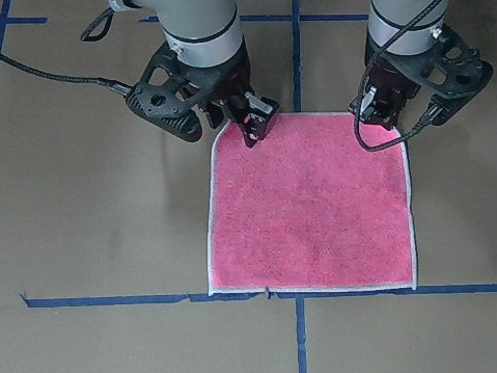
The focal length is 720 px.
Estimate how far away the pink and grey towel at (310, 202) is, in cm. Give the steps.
Edges: (209, 206), (412, 197)
True size: about 24.8 cm
Apparent size = sqrt((412 - 209)^2 + (206 - 197)^2) = 203 px
Distance = focal length * true size / apparent size = 720 * 24.8 / 203 = 88.0 cm
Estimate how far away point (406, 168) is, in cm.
90.3
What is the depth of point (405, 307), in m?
0.83
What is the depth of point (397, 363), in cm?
80.7
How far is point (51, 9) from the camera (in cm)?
97.6
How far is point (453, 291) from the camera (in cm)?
84.3
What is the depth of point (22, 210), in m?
0.86
